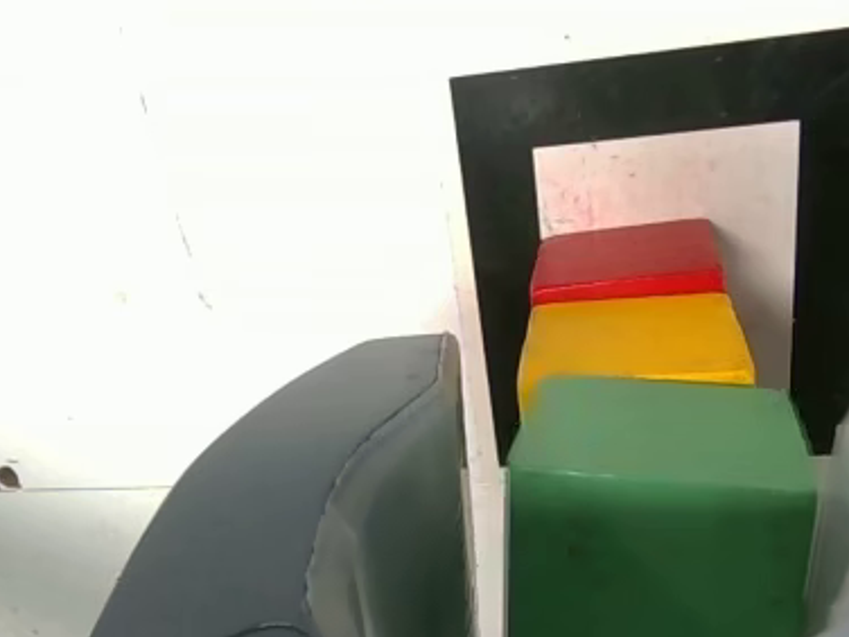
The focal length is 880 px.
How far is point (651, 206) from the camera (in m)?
0.215
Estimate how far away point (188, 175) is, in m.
0.231
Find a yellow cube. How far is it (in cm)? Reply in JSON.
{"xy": [685, 339], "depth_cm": 16.8}
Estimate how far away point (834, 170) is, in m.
0.204
